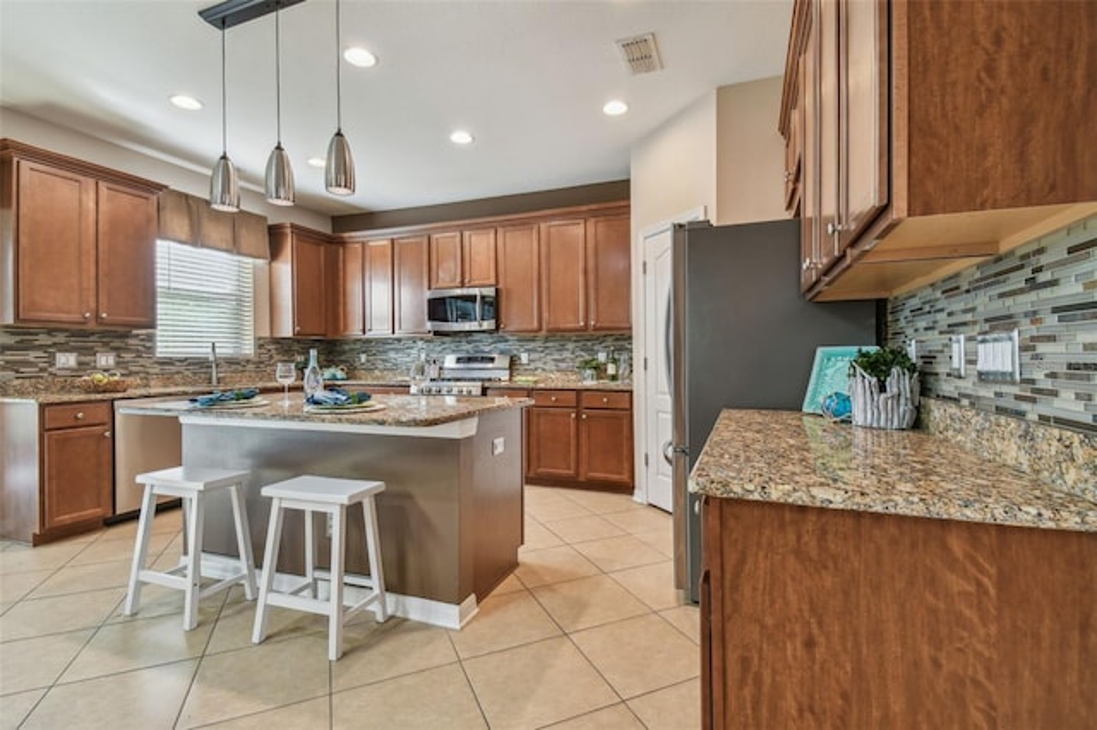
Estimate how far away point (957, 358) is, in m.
1.38
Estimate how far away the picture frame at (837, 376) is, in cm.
204.7
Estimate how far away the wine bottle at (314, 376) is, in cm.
253.1
